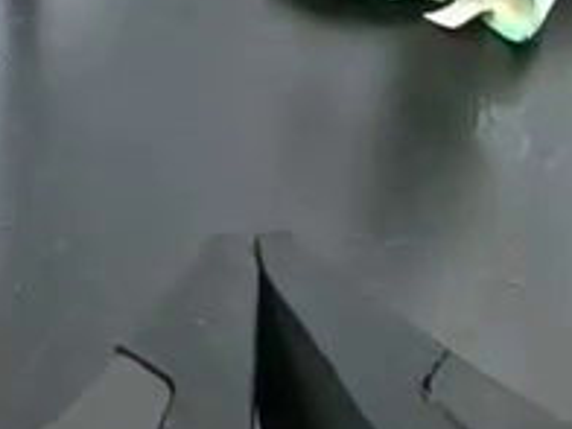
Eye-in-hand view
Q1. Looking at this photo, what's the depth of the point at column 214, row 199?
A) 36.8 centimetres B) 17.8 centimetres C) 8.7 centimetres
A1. A) 36.8 centimetres

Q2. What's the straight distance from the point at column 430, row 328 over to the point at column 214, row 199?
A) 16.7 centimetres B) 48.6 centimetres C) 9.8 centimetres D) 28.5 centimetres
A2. C) 9.8 centimetres

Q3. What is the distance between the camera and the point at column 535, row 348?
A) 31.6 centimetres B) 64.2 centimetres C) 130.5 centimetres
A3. A) 31.6 centimetres

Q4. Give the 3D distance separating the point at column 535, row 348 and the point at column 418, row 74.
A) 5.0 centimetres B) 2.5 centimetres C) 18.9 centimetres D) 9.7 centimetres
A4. C) 18.9 centimetres

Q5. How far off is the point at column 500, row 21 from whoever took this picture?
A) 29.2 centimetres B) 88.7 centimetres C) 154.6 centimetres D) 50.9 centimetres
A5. D) 50.9 centimetres

